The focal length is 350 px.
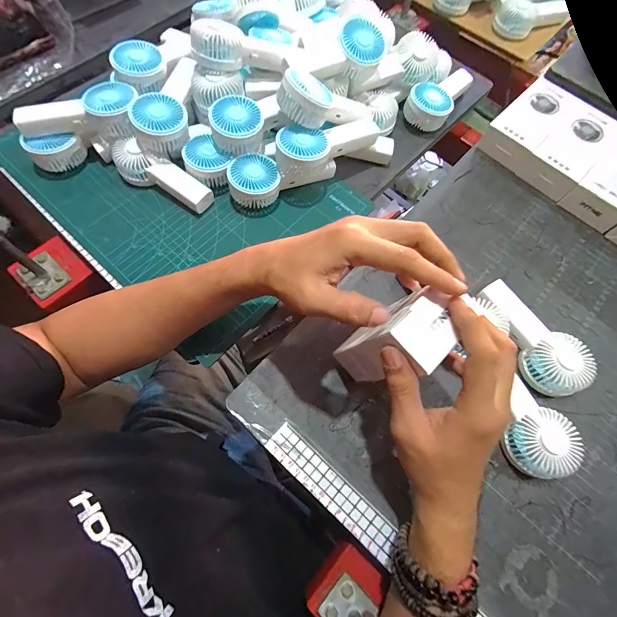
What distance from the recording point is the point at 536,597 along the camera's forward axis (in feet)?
1.017

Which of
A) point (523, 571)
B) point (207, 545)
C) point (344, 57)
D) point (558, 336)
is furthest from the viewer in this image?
point (344, 57)

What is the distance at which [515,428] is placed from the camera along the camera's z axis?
34.1cm

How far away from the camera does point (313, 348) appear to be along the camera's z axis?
383 millimetres

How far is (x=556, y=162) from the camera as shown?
458 mm

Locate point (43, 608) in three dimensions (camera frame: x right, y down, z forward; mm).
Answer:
(-125, 141, 163)

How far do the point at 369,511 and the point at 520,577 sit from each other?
0.146 m

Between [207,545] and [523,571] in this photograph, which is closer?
[207,545]

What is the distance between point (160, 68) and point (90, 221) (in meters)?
0.213

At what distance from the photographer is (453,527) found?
25.1 centimetres

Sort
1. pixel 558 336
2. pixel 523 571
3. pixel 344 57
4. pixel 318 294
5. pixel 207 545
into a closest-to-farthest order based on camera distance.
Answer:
1. pixel 318 294
2. pixel 207 545
3. pixel 523 571
4. pixel 558 336
5. pixel 344 57

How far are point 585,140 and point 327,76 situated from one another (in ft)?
1.198

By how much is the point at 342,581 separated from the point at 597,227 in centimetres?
52.7

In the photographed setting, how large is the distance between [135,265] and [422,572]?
41.5cm

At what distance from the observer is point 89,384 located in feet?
1.197

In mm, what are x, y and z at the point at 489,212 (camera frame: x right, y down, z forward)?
(245, -130, 468)

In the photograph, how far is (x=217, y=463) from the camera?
36.6cm

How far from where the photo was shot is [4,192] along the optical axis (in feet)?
4.571

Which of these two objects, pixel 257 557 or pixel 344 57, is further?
pixel 344 57

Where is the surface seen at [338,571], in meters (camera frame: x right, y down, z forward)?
(0.029, 0.251, 0.330)

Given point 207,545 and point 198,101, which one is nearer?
point 207,545

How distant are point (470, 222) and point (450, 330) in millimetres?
274

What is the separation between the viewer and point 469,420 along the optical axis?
236 mm
